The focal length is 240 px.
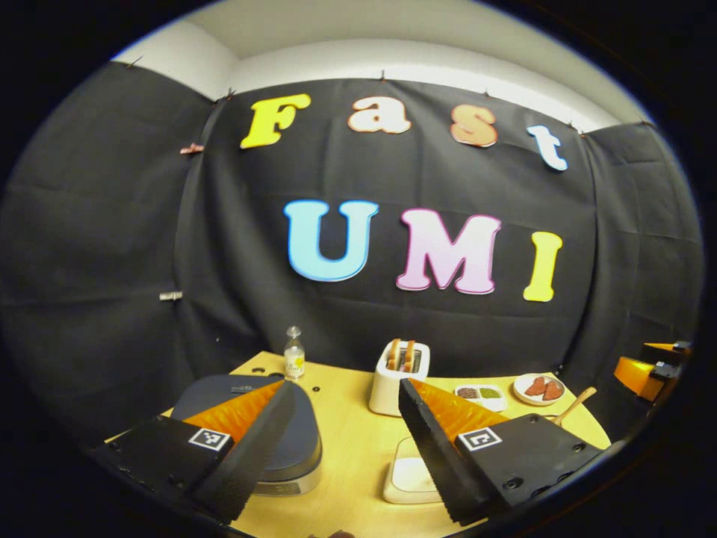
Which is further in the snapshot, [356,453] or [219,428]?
[356,453]

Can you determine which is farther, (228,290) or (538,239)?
(228,290)

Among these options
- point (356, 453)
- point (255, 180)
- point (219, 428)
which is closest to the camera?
point (219, 428)

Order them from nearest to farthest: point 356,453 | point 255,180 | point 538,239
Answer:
1. point 356,453
2. point 538,239
3. point 255,180

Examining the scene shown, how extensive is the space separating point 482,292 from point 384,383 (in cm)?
49.6

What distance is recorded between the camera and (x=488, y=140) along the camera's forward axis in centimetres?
67.1

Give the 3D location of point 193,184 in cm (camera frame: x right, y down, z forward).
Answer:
(-74.3, -44.1, 83.5)

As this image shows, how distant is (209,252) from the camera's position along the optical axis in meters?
0.86

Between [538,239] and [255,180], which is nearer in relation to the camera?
[538,239]

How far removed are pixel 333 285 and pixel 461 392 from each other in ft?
1.94

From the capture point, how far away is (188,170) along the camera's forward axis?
817 mm

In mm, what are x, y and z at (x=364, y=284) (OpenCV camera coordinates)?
(19, 59, 804)

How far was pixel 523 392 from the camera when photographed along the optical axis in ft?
1.72

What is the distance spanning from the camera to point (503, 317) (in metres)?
0.74

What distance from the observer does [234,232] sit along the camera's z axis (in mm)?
837

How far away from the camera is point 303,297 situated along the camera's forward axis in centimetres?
83.1

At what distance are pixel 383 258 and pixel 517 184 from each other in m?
0.61

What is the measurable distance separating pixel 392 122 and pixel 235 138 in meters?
0.69

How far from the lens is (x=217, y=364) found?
847 mm

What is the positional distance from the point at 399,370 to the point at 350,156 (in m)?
0.80

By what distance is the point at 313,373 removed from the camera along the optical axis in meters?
0.74

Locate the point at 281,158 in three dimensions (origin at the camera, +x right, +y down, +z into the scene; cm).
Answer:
(-29.7, -49.6, 81.7)

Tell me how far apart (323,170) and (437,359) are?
34.82 inches
